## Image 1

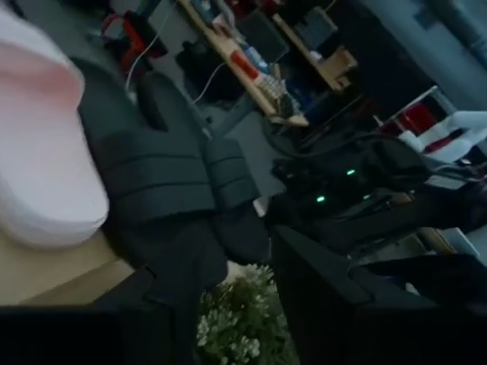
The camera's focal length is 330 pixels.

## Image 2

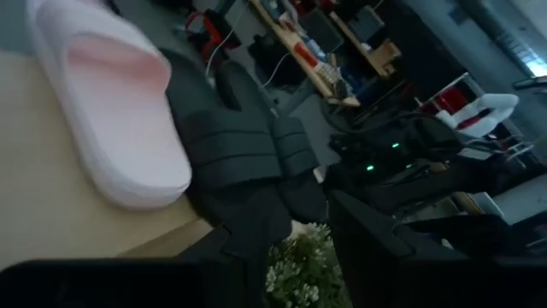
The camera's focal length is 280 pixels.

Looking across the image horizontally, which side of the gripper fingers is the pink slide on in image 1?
left
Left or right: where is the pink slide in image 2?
left
